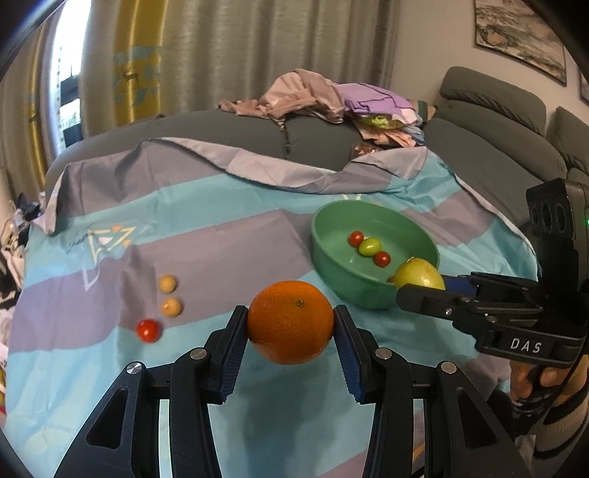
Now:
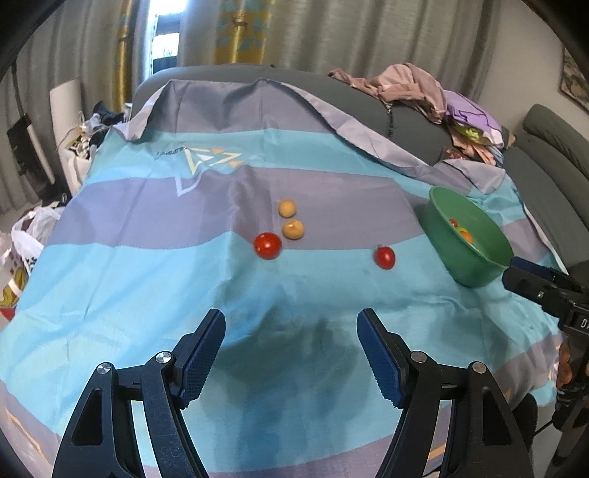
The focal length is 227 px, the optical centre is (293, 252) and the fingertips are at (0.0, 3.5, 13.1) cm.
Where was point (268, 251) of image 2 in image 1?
[150, 337]
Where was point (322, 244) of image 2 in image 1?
[201, 313]
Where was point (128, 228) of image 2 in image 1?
[57, 331]
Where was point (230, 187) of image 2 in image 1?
[117, 277]
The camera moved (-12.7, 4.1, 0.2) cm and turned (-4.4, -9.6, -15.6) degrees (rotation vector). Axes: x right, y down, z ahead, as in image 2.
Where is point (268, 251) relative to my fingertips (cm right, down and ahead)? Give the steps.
Match in image 1: (150, 337)
Lens distortion: too large to triangulate
Estimated depth ≈ 25.4 cm
Right of the camera = (x - centre x) * depth / focal length = (268 - 293) * 25.4 / 227 = -2.8 cm
Down from the camera = (y - centre y) * depth / focal length = (251 - 252) * 25.4 / 227 = -0.1 cm
Offset = (right, down, depth) - fingertips = (-2.8, -0.1, 25.4) - (0.0, 3.5, 13.1) = (-2.8, -3.6, 12.3) cm
Between the fingers? no
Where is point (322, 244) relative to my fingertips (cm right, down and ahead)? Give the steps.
Match in image 1: (201, 313)
Lens distortion: too large to triangulate
Estimated depth ≈ 29.9 cm
Right of the camera = (x - centre x) * depth / focal length = (322 - 293) * 29.9 / 227 = 3.8 cm
Down from the camera = (y - centre y) * depth / focal length = (244 - 252) * 29.9 / 227 = -1.1 cm
Offset = (right, down, depth) - fingertips = (3.8, -1.1, 29.9) - (0.0, 3.5, 13.1) = (3.8, -4.6, 16.8) cm
Between the fingers? no
